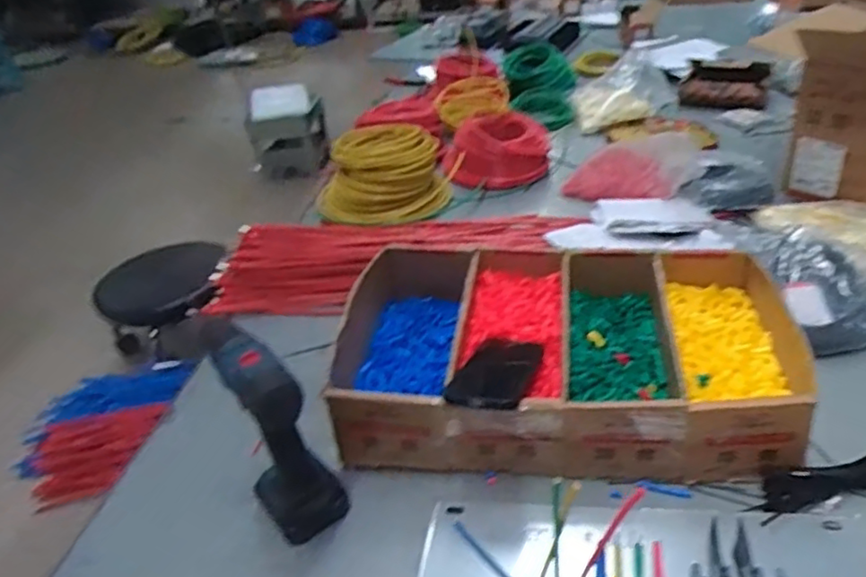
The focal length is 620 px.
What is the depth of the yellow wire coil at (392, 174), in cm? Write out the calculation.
Endpoints: (318, 194), (452, 194)
Real size ≈ 26.9 cm
Size in the image = 452 - 318 = 134 px
Distance = focal length * real size / size in the image = 620 * 26.9 / 134 = 124.5 cm
